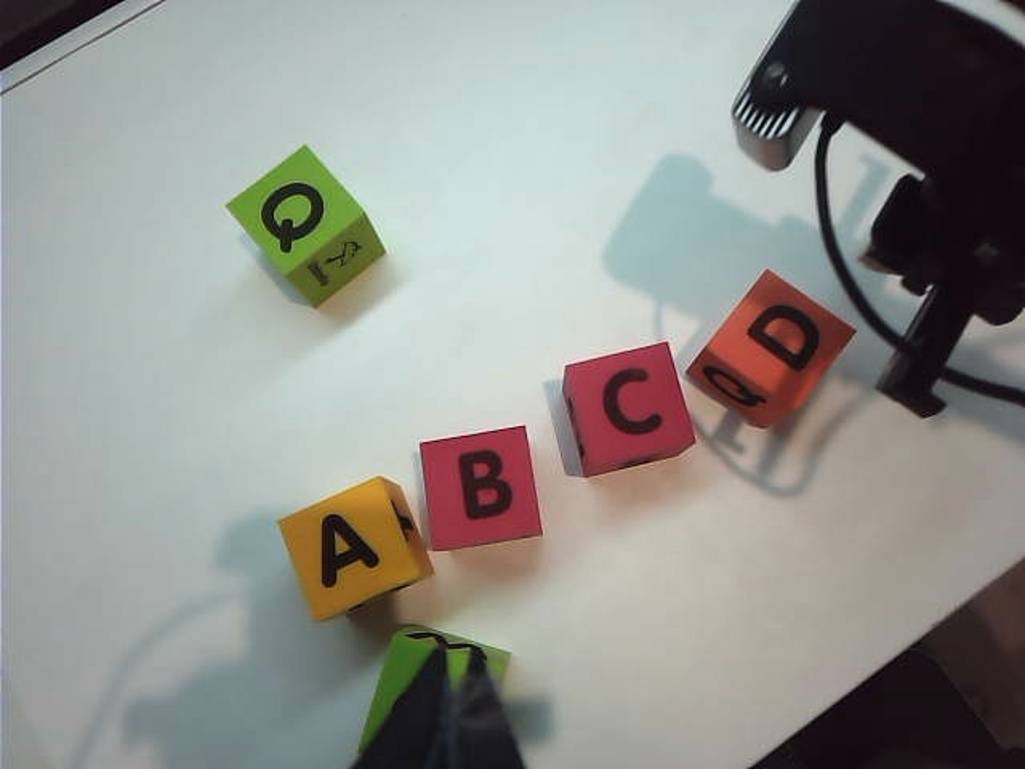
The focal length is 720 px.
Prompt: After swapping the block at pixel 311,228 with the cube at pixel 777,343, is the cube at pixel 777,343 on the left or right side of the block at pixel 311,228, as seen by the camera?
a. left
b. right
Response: a

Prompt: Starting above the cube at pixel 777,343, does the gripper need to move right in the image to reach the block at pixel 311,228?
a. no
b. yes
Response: a

